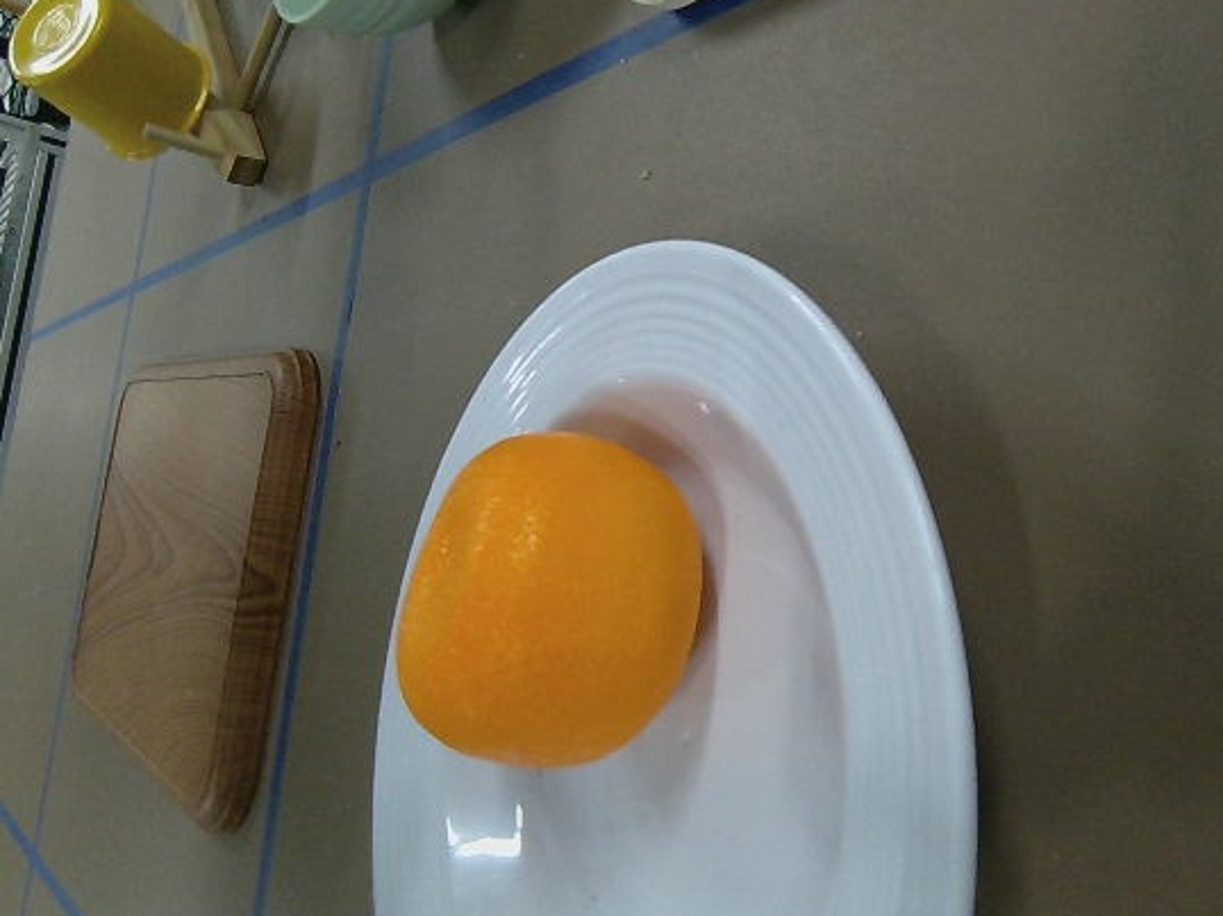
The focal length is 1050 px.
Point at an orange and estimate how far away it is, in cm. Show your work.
Pixel: (548, 626)
Endpoints: (518, 762), (588, 438)
Span in the image = √((588 - 518)² + (762 - 438)²) = 331 px
True span ≈ 7.2 cm
Distance = focal length × true span / span in the image = 1050 × 7.2 / 331 = 22.8 cm
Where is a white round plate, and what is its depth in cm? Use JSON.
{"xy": [785, 821], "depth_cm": 21.5}
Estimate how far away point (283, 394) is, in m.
0.467
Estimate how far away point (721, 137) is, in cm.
28.7
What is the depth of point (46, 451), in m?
0.897
